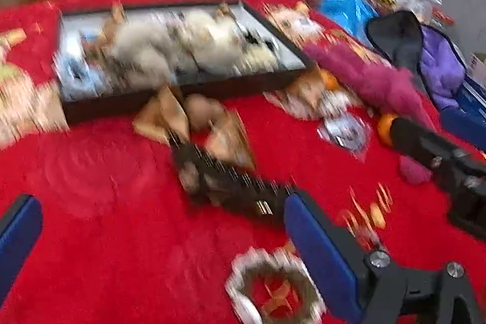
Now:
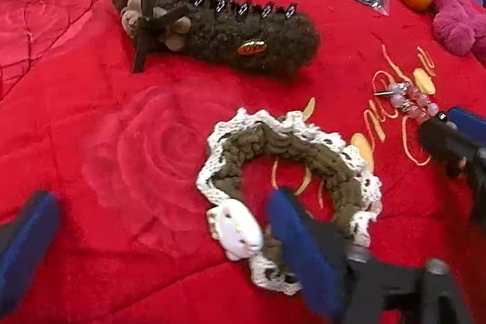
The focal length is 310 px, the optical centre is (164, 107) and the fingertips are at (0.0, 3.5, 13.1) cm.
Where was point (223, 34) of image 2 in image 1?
[247, 200]
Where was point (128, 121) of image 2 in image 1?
[188, 252]
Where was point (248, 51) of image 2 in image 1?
[260, 212]
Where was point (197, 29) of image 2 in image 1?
[231, 196]
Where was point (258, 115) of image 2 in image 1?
[262, 252]
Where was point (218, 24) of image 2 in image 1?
[244, 194]
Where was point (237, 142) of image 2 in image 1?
[250, 270]
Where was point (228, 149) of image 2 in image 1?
[245, 273]
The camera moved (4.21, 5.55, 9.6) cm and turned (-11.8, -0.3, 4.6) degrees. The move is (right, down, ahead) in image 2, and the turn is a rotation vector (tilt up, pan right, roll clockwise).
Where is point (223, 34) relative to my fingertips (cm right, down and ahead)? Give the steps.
In image 1: (247, 200)
Lens distortion: too large to triangulate
Depth by eye ~ 14.4 cm
Right of the camera = (x - centre x) * depth / focal length = (223 - 164) * 14.4 / 310 = 2.7 cm
Down from the camera = (y - centre y) * depth / focal length = (34 - 107) * 14.4 / 310 = -3.4 cm
Offset = (right, down, depth) - fingertips = (2.7, -3.4, 14.4) - (0.0, 3.5, 13.1) = (2.7, -6.9, 1.3) cm
Is that point where the fingertips would close? no
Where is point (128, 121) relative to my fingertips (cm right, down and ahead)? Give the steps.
In image 1: (188, 252)
Lens distortion: too large to triangulate
Depth by eye ~ 13.6 cm
Right of the camera = (x - centre x) * depth / focal length = (128 - 164) * 13.6 / 310 = -1.6 cm
Down from the camera = (y - centre y) * depth / focal length = (121 - 107) * 13.6 / 310 = 0.6 cm
Offset = (right, down, depth) - fingertips = (-1.6, 0.6, 13.6) - (0.0, 3.5, 13.1) = (-1.6, -2.9, 0.5) cm
Is that point where the fingertips would close? no
